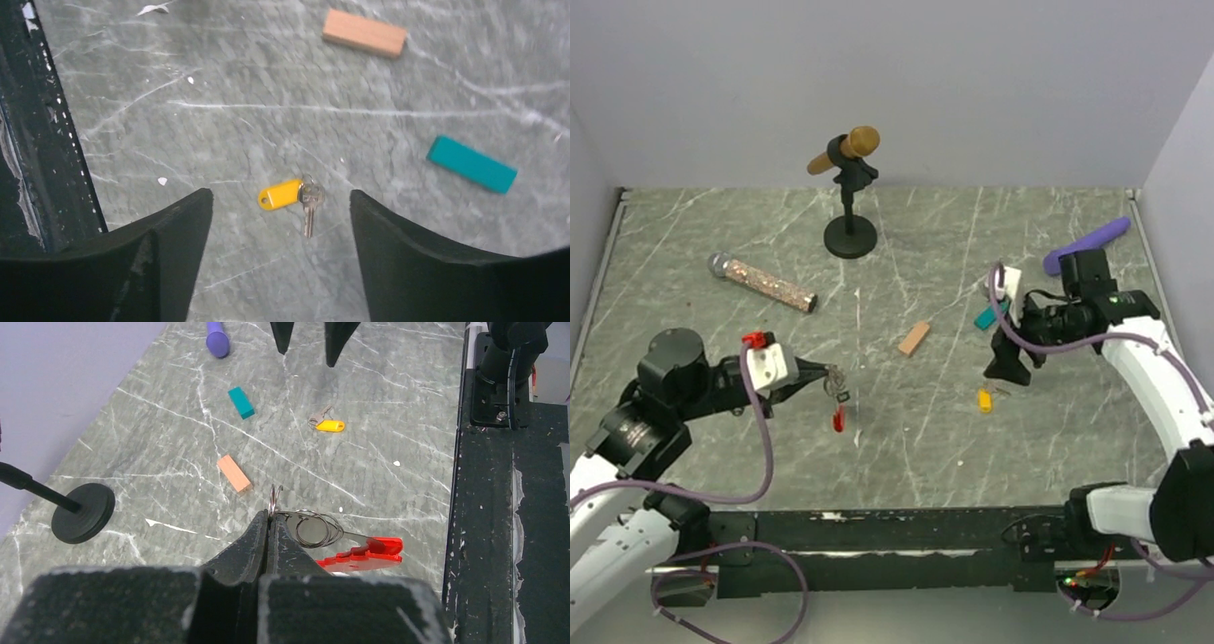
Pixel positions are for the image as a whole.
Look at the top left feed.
Are my finger tips less than 30 cm off from the yellow-tagged key at (293, 197)? Answer yes or no.
yes
Is the teal block at (472, 164) further left than the gripper is? Answer yes or no.
no
Quick check: fingertips to the teal block at (472, 164), along the approach axis, how far? Answer in a sentence.
Along the gripper's pointing direction, the teal block at (472, 164) lies ahead of the fingertips by 8.6 cm.
